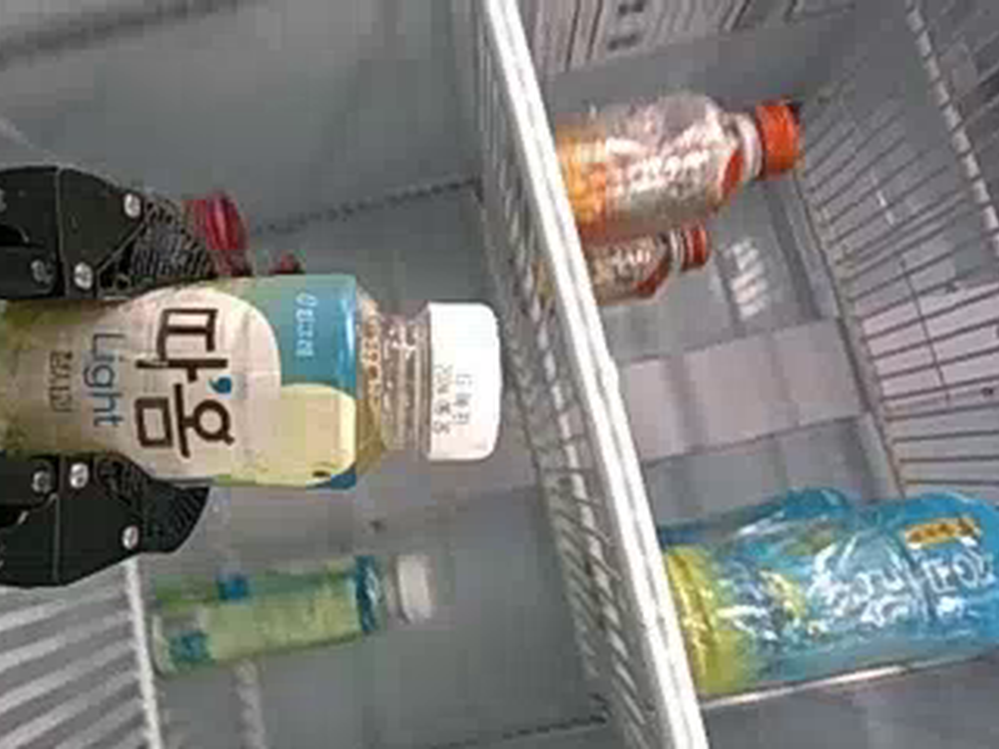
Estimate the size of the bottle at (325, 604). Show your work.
Actual size ~ 17.4 cm
Opposite edges: (150, 632), (427, 589)
Size in pixels = sqrt((427 - 150)**2 + (632 - 589)**2) = 280 px
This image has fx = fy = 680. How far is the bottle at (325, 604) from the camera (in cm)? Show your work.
Depth = focal length * actual size / size in pixels = 680 * 17.4 / 280 = 42.3 cm
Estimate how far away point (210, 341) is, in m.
0.149
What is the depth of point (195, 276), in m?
0.180
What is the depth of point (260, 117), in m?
0.447
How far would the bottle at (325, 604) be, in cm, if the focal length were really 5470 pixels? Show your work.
Depth = focal length * actual size / size in pixels = 5470 * 17.4 / 280 = 339.9 cm
